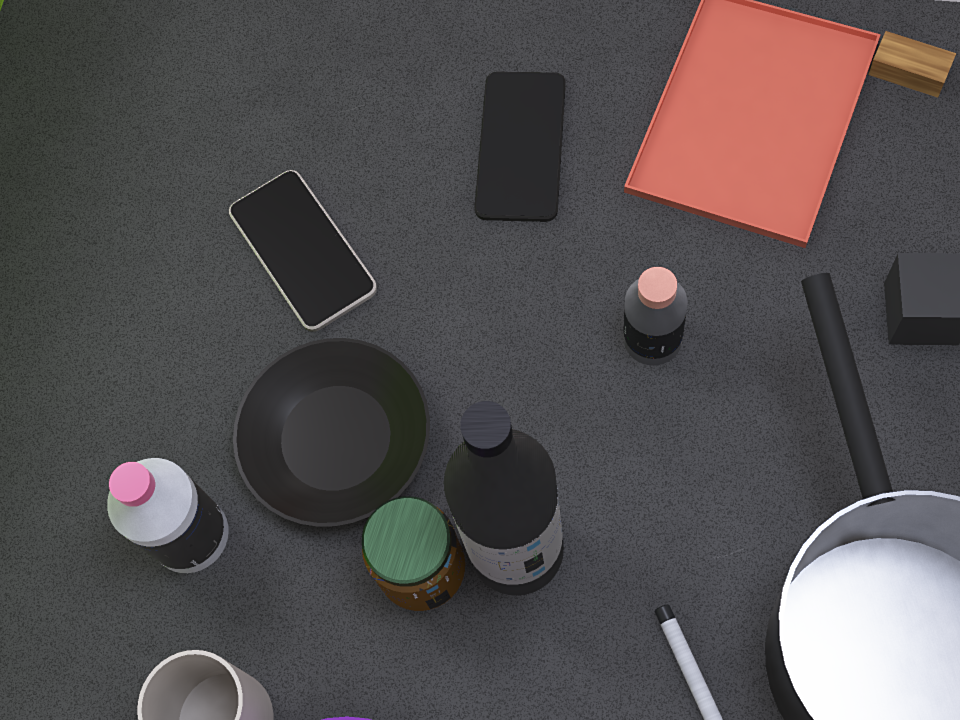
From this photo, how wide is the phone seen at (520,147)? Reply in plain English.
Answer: A gripper closing on the phone seen at (520,147) needs an opening of about 2.9 inches.
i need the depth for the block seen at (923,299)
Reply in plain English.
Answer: The scene depth at the block seen at (923,299) is 41.0 inches.
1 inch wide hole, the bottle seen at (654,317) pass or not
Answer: no
